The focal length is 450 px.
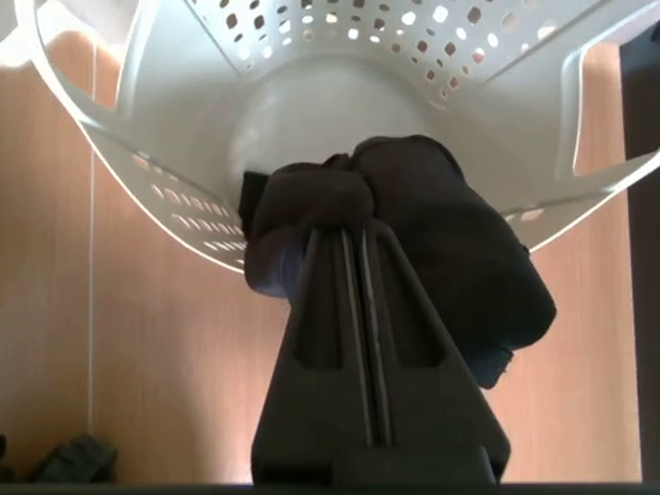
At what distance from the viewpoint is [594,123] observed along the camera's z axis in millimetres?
708

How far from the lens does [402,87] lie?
0.662 metres

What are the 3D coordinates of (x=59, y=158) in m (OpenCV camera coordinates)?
(-0.418, -0.138, 0.679)

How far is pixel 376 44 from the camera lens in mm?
632

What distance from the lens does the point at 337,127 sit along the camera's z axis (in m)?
0.672

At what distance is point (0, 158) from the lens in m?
0.676

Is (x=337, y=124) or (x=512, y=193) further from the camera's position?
(x=337, y=124)

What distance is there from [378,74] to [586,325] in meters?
0.491

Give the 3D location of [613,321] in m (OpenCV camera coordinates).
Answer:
(0.433, 0.112, 0.684)

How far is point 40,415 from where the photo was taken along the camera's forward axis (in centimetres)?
64.7

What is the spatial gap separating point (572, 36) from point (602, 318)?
1.503 feet

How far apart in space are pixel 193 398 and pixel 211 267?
0.195 metres

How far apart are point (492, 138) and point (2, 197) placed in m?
0.712

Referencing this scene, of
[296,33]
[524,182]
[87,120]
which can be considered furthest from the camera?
[296,33]

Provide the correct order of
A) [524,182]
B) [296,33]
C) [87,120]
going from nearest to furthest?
1. [87,120]
2. [524,182]
3. [296,33]

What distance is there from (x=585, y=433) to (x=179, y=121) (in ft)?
2.335

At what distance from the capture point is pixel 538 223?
36.9 centimetres

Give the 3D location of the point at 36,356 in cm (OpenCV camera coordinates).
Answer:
(-43.9, 16.4, 65.4)

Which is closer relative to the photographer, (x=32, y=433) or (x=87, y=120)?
(x=87, y=120)

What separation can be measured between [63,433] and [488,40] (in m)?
0.776

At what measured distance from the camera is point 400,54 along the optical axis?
0.626m

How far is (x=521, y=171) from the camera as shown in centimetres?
45.4
